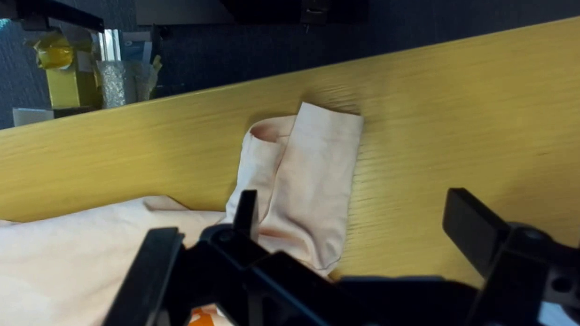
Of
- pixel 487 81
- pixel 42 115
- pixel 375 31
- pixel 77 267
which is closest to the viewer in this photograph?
pixel 487 81

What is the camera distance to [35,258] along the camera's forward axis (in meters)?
0.32

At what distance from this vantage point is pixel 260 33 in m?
0.97

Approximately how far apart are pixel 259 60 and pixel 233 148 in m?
0.75

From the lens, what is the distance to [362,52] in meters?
0.98

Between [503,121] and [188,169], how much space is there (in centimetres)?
26.8

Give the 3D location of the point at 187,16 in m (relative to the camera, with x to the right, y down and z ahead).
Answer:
(-0.276, -0.396, 0.935)

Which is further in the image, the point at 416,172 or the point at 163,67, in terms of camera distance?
the point at 163,67

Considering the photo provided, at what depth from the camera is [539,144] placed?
11.42 inches

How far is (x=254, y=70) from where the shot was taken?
1.00 metres

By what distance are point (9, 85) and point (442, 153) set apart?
4.119ft

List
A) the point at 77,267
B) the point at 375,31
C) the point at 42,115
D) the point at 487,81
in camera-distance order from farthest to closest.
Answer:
the point at 375,31
the point at 42,115
the point at 77,267
the point at 487,81

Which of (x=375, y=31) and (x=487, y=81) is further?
(x=375, y=31)

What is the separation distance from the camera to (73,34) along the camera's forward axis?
658 mm

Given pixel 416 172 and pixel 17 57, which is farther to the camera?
pixel 17 57

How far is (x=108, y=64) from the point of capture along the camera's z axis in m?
0.69

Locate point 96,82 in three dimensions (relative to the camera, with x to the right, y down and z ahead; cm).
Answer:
(-39.9, -16.6, 71.3)

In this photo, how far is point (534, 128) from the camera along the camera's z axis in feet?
0.94

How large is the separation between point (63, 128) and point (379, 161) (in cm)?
27.0

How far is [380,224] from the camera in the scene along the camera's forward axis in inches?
12.07

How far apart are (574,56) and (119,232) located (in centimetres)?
40.6

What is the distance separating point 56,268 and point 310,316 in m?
0.33

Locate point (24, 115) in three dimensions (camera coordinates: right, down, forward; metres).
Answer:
(-0.461, -0.083, 0.602)
